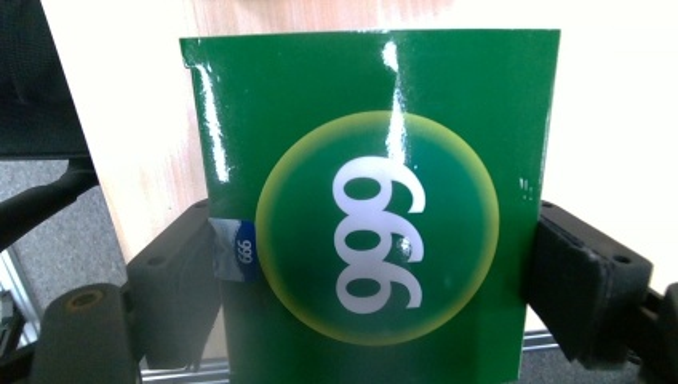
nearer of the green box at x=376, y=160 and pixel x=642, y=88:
The green box at x=376, y=160
